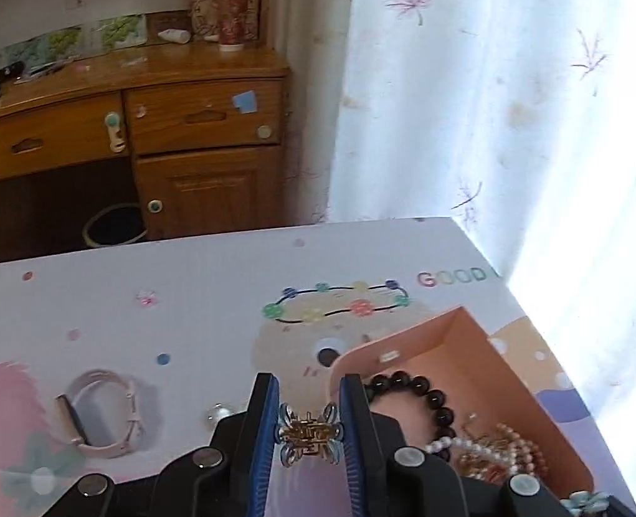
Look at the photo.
Q1. Tell me the depth offset from the counter @ 171,324 to the spot at pixel 270,51. (Unit: cm) Roughly is fine. Say it as you would aloud.
A1. fifty-seven centimetres

Q2. distance camera the pale pink watch @ 103,415
(Unit: cm) Roughly is fine. Say it as you would aloud.
A2. twenty-three centimetres

Q3. what is distance of the spot at pixel 608,387 to the camera
(Unit: cm) Roughly is fine. Say it as you would aloud.
A3. twenty-four centimetres

Q4. Can you tell how far the spot at pixel 105,218 is from the camera, in cm? Roughly is fine. Say it as you would aloud.
A4. one hundred twelve centimetres

Q5. i need the depth for the peach-pink tray @ 486,384
(Unit: cm) Roughly is fine. Say it as you would aloud.
A5. twenty-six centimetres

Q6. So how far away from us is the spot at pixel 517,104 in this picture, in cm? Roughly is fine. Say it as you would aloud.
A6. thirty centimetres

Q7. From the peach-pink tray @ 486,384, how far is the pale pink watch @ 103,415, in cm? Roughly is fine. Say it as you would aloud.
A7. twenty-nine centimetres

Q8. What depth would a depth sensor at the camera report for the spot at pixel 139,6, in cm? Roughly is fine. Say it as you would aloud.
A8. ninety-four centimetres

